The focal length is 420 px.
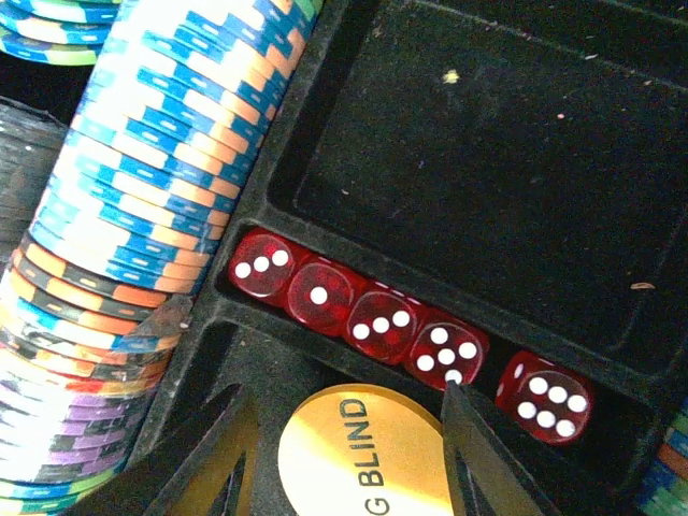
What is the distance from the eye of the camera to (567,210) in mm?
104

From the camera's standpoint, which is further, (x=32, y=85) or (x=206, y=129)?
(x=32, y=85)

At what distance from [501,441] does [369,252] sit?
0.051 metres

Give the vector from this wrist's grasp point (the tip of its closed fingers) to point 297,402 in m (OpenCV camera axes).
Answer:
(-0.014, 0.005, 0.020)

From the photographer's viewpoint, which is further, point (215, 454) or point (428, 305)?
point (428, 305)

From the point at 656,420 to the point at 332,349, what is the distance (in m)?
0.069

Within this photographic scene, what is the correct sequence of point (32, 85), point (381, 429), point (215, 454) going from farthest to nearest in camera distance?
point (32, 85)
point (381, 429)
point (215, 454)

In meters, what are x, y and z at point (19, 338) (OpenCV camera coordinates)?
(-0.064, 0.016, 0.082)

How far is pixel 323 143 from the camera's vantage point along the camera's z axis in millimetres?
115

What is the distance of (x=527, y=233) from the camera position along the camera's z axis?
4.17 inches

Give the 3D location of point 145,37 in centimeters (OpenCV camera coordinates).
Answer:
(-3.8, -4.3, 8.0)

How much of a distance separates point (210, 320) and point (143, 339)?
0.052ft

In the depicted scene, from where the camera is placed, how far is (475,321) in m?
0.096

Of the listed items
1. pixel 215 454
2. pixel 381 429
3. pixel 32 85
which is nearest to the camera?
pixel 215 454

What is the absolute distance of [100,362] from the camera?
0.086 metres

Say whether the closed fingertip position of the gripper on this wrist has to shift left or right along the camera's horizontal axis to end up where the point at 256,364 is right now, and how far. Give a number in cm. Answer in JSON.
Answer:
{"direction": "left", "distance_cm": 2.5}

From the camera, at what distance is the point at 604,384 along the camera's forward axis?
88 mm

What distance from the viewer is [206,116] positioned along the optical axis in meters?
0.085

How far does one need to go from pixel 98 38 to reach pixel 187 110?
0.041m

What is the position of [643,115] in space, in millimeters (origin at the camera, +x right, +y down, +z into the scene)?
(74, -35, 102)

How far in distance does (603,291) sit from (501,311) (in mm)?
29

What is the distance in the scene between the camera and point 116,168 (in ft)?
0.269

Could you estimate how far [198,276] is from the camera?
98 millimetres

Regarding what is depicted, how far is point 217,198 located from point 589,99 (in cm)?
9.4

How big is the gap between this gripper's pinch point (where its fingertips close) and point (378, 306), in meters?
0.024

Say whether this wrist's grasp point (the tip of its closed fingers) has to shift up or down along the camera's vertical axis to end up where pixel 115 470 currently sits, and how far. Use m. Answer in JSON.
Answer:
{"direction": "down", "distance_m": 0.017}
